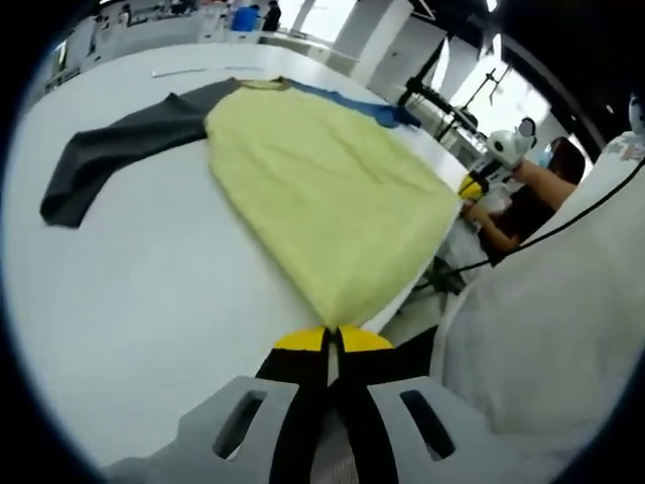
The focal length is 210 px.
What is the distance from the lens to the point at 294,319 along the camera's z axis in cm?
12.5

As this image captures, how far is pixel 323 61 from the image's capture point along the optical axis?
2330 millimetres

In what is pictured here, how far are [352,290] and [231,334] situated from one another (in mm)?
87

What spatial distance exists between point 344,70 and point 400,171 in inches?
162.11

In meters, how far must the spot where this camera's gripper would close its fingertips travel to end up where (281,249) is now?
0.06

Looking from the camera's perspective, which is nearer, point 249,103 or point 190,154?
point 190,154

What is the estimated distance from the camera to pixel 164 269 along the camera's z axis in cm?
10.4

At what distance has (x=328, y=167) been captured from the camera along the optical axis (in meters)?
0.22

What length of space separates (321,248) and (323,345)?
8.0 cm

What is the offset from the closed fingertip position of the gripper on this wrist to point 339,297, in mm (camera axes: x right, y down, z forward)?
(8, -9, 18)

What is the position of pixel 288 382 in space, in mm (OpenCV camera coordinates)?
(-15, 52, 62)

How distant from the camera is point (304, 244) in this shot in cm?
15.6

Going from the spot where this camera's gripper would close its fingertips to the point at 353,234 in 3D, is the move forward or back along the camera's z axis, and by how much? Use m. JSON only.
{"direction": "forward", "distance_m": 0.056}

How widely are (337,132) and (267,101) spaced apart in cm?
12.3

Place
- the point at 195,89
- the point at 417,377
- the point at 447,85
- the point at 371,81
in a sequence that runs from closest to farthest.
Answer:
the point at 417,377 → the point at 195,89 → the point at 447,85 → the point at 371,81

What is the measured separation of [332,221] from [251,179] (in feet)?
0.26

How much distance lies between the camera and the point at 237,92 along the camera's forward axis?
26.4cm

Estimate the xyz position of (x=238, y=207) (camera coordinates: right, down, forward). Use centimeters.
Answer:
(-7.1, -2.3, 15.2)

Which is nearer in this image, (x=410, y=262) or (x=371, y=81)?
(x=410, y=262)

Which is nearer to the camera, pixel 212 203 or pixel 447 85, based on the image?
pixel 212 203

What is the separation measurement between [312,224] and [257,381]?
0.413 feet

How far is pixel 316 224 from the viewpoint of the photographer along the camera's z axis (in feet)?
0.56

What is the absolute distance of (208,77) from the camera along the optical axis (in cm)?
28.4

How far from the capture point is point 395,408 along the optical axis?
47 millimetres

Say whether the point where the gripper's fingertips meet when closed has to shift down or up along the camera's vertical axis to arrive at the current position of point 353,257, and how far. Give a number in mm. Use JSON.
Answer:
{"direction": "up", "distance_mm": 35}

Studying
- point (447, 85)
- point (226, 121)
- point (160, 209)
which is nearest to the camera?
point (160, 209)

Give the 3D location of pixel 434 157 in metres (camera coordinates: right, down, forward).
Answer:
(0.255, -0.195, 0.454)
